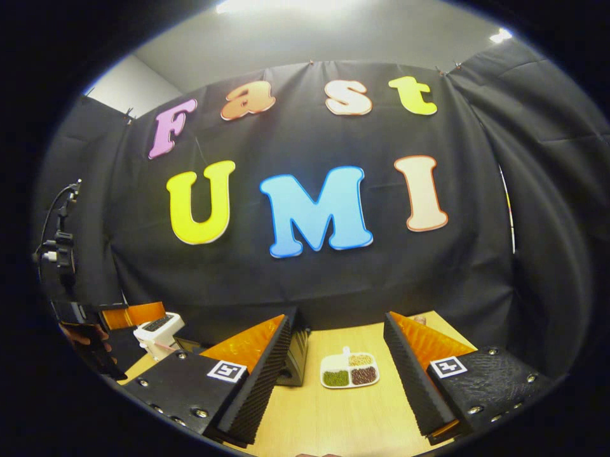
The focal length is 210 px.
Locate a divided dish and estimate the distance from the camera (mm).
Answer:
(349, 370), 413 mm

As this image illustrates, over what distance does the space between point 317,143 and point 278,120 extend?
0.18 meters

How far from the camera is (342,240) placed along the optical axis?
2.064ft

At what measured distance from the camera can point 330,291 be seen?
0.66 meters

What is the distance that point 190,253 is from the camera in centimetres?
68.2

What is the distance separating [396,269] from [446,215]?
0.28 m

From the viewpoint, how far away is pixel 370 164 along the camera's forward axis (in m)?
0.61

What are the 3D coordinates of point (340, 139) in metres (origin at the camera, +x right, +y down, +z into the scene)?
(0.110, -0.344, 0.619)

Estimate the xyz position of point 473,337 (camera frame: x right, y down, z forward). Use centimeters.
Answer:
(71.3, 54.8, 52.8)

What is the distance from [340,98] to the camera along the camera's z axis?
627mm

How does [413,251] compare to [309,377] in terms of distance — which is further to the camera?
[413,251]

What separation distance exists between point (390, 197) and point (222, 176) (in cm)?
58.2

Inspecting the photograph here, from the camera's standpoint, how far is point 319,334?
2.147ft

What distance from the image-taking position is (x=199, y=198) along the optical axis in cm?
67.1

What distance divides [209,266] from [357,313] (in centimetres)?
57.9

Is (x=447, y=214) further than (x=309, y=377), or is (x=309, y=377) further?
(x=447, y=214)

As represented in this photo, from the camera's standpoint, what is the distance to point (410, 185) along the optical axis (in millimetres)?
593
